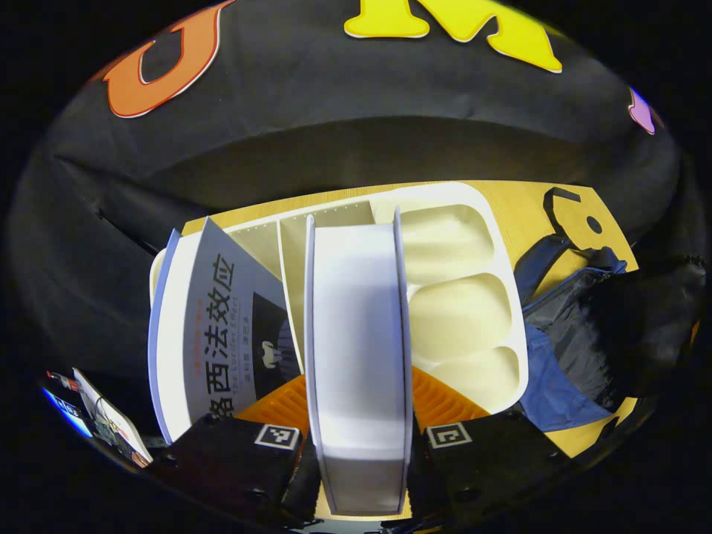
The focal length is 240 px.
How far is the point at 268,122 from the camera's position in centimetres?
27.4

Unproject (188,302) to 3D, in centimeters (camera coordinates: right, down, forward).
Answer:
(-8.0, 1.9, 9.0)

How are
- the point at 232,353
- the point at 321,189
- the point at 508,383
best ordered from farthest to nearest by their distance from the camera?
the point at 321,189
the point at 508,383
the point at 232,353

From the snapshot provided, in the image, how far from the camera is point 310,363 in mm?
84

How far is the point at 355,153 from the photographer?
0.354 metres

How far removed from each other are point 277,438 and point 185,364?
55mm

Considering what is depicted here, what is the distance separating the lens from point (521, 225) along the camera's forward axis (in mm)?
374

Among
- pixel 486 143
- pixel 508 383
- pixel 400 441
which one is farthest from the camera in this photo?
pixel 486 143

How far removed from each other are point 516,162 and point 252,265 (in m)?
0.507

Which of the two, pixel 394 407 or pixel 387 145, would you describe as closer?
pixel 394 407

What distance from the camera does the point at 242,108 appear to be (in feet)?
0.786

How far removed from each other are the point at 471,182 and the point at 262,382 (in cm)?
51.2

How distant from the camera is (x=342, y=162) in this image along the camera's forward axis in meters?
0.371

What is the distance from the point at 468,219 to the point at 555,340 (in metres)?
0.273

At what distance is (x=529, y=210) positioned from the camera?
15.30 inches

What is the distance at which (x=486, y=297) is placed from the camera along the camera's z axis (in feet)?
0.583

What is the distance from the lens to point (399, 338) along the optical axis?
0.086 m

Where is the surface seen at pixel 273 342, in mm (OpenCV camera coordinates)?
(-64, 65, 164)

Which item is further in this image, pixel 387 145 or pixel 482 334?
pixel 387 145

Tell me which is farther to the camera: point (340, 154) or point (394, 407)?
point (340, 154)

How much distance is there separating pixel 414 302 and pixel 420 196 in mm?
100

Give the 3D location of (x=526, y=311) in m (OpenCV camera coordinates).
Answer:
(0.232, 0.068, 0.252)

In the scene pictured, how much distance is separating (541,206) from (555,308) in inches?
11.86
